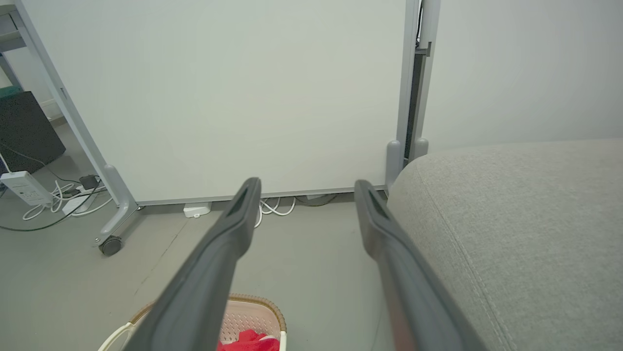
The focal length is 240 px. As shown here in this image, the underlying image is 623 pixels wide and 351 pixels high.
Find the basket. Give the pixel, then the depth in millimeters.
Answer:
(255,299), 418 millimeters

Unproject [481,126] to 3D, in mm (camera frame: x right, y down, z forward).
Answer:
(495, -136, 668)

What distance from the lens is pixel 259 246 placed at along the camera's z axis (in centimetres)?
72.4

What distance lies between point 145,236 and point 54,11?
69.0 cm

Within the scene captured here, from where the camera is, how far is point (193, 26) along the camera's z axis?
1.846 ft

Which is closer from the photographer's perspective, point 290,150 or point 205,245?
point 205,245

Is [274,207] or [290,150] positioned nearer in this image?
[290,150]

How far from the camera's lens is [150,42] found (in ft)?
1.917

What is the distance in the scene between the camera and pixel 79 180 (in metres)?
1.179

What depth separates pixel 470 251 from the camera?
245 mm

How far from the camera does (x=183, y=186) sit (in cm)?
82.4

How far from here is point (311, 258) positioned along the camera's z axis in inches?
26.41

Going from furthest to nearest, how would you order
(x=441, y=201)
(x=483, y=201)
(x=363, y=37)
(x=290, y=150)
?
1. (x=290, y=150)
2. (x=363, y=37)
3. (x=441, y=201)
4. (x=483, y=201)

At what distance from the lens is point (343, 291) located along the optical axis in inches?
22.74

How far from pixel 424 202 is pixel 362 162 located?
16.33 inches

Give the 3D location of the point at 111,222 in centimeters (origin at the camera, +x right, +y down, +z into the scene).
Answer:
(-66.9, 16.2, 78.0)

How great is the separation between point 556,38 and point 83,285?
1430mm

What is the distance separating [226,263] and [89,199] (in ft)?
4.605
